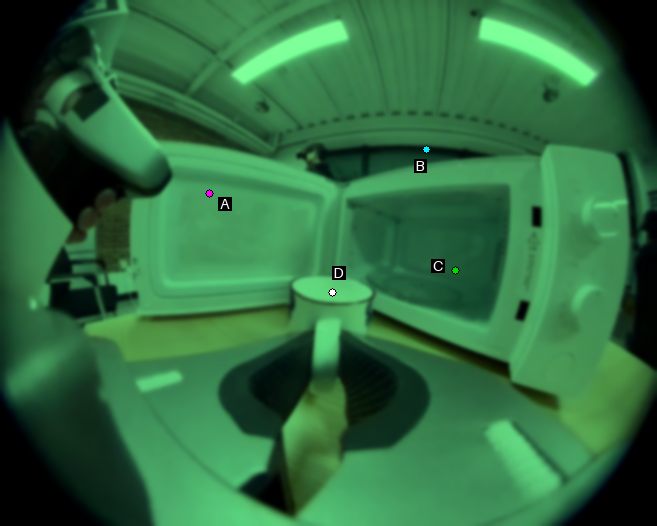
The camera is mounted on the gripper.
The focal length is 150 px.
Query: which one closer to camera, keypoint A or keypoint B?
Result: Keypoint A.
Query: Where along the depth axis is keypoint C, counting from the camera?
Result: 36.2 centimetres.
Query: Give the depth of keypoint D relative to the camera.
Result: 14.4 centimetres.
